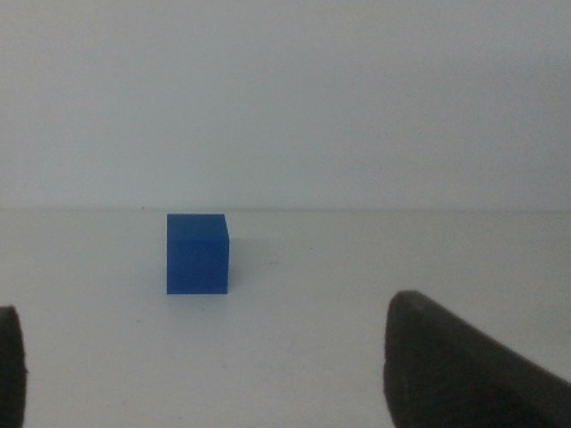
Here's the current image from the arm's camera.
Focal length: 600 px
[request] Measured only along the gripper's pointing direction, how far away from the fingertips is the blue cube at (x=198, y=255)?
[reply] 325 millimeters
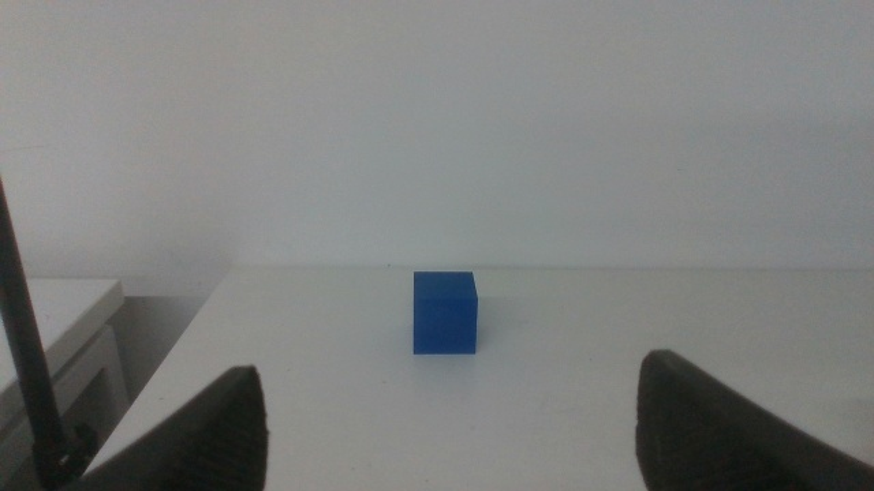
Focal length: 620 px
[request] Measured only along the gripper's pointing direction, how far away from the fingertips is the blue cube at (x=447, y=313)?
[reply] 325 millimeters
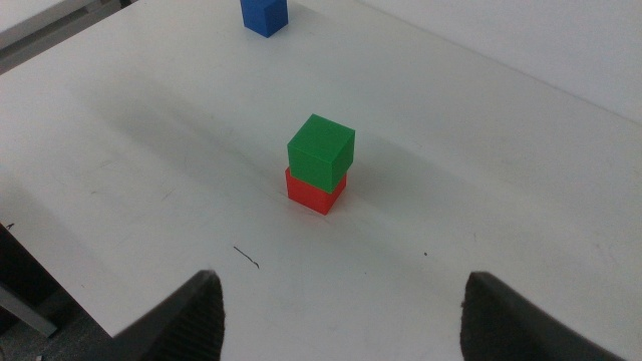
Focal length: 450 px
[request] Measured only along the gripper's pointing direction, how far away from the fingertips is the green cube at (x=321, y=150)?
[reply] 322 millimeters
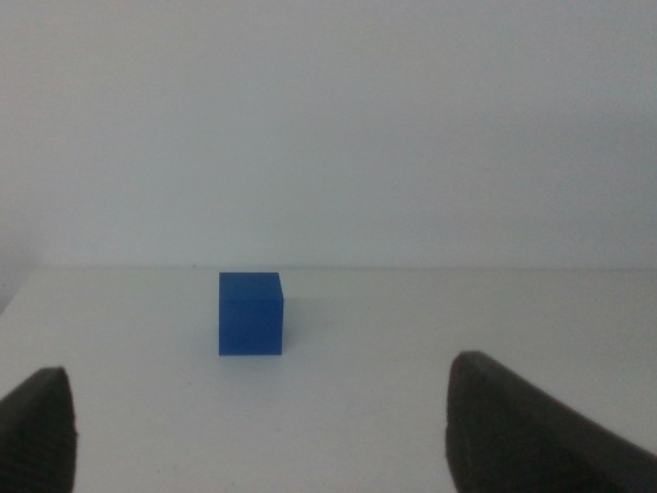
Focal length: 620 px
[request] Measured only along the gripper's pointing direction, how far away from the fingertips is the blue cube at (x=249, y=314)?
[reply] 324 millimeters
